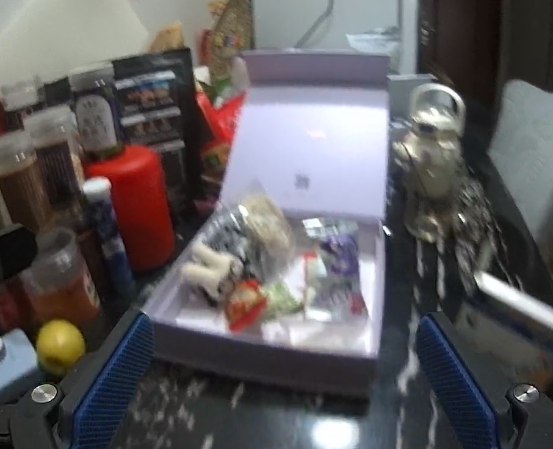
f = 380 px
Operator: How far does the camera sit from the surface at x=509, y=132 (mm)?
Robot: about 769 millimetres
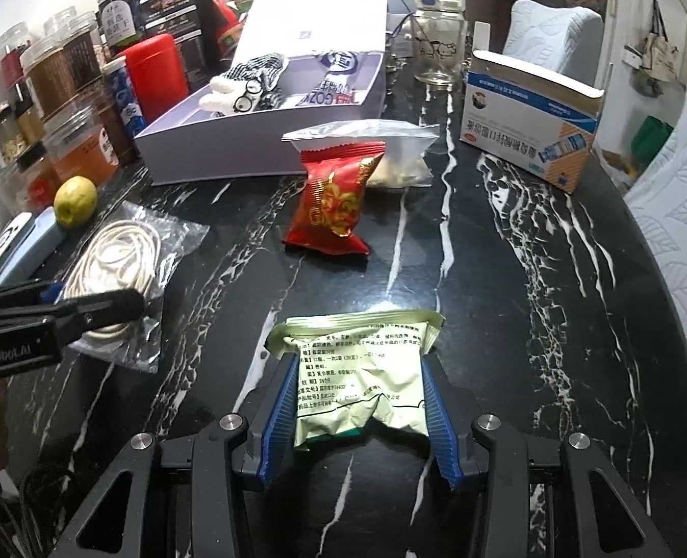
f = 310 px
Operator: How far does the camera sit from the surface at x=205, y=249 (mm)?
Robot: about 200 millimetres
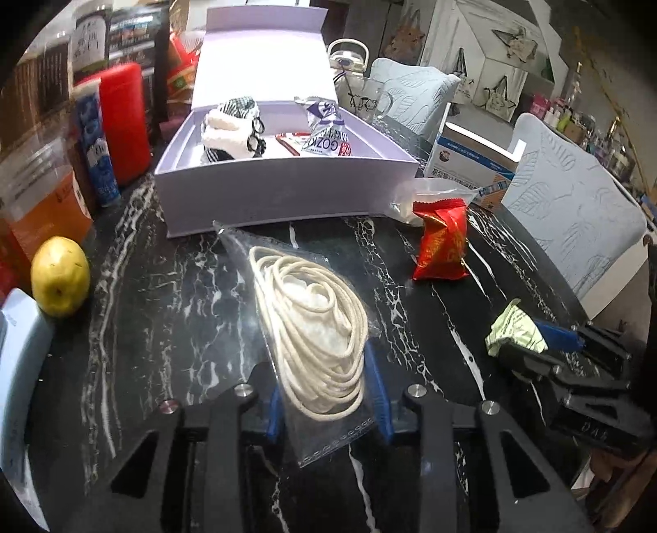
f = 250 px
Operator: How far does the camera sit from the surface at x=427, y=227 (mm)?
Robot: about 179 millimetres
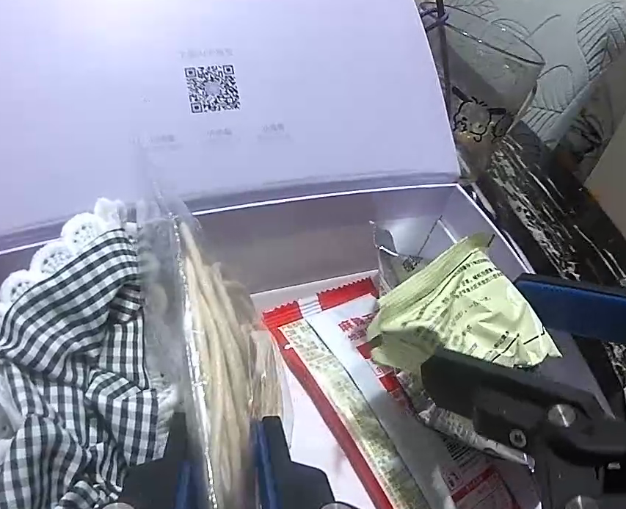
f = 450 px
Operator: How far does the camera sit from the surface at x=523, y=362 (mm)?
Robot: about 136 millimetres
